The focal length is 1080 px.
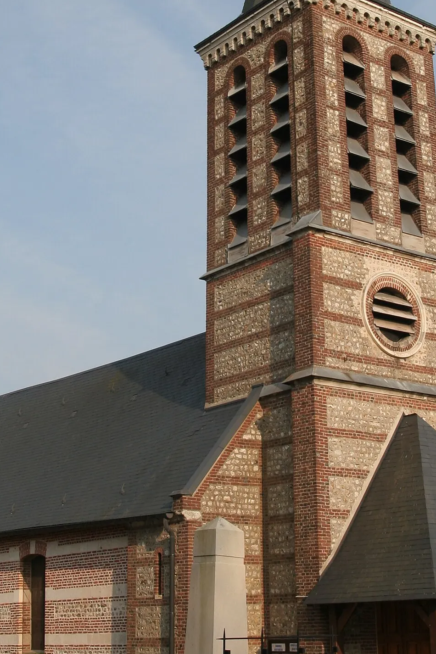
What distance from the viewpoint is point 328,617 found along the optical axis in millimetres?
18450

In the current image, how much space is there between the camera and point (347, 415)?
1962 centimetres

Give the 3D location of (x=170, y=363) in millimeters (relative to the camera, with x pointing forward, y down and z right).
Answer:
(26151, 838, -1122)

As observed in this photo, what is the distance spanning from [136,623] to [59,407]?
34.2 feet

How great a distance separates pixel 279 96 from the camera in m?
22.5

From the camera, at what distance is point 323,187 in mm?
20692

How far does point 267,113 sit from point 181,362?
21.1 ft

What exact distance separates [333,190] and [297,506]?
6.05m

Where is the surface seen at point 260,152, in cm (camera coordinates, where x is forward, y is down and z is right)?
(2254, -368, 91)

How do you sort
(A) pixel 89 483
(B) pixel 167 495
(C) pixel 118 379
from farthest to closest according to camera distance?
(C) pixel 118 379, (A) pixel 89 483, (B) pixel 167 495

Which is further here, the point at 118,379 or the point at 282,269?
the point at 118,379

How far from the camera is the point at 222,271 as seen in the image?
22.6 meters

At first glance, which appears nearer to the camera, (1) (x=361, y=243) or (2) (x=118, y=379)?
(1) (x=361, y=243)

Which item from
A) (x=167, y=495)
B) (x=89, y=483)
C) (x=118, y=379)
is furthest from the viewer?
(x=118, y=379)

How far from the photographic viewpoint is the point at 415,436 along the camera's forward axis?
64.6 feet

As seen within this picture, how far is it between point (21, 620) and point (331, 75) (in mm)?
13135

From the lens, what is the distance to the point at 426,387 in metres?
21.1

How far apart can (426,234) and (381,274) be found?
198 cm

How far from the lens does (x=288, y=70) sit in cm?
2231

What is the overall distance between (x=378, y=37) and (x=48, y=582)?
1341 cm

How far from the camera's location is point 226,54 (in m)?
24.1

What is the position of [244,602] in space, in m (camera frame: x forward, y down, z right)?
(18.79, 4.57, 0.45)

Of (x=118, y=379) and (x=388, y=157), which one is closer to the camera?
(x=388, y=157)
